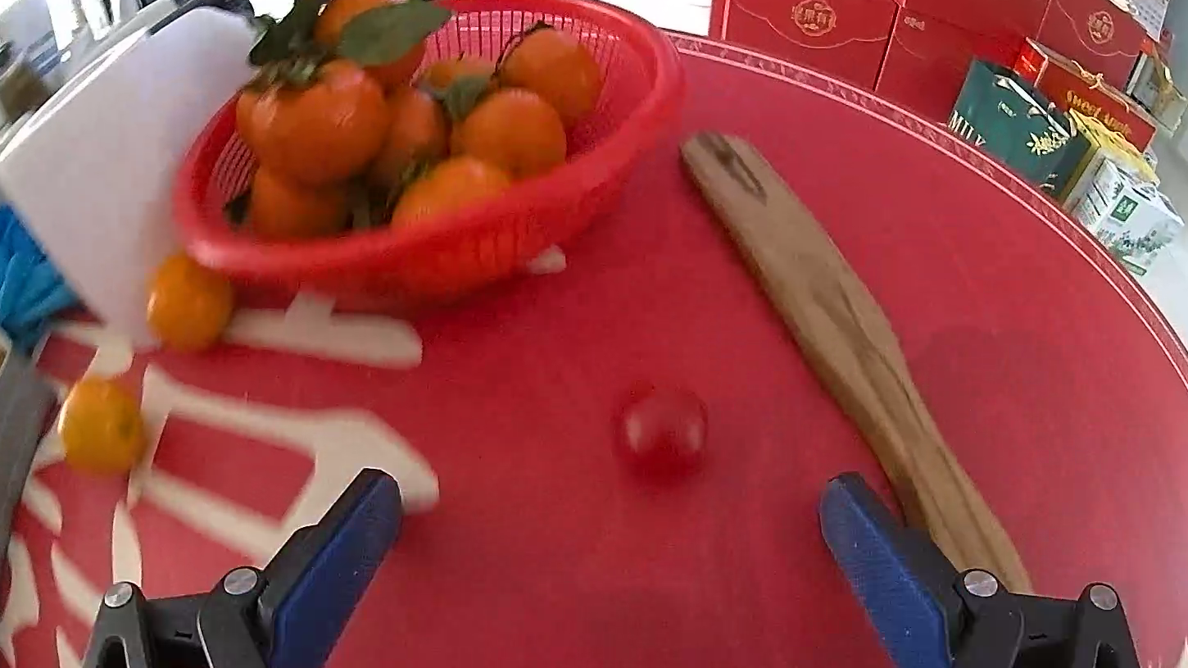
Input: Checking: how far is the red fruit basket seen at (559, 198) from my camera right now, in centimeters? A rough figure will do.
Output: 10
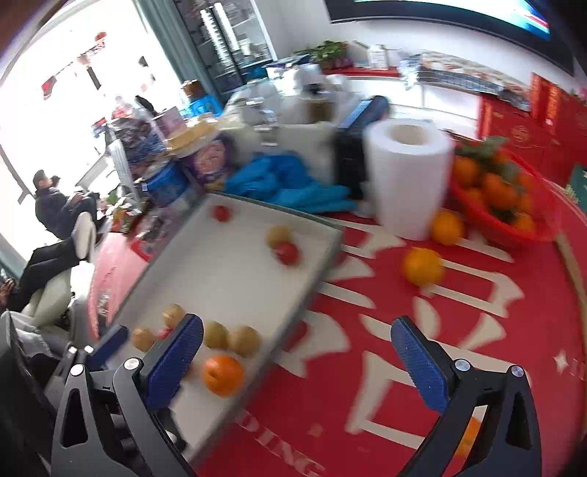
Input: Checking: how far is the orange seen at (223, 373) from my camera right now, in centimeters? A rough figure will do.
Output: 15
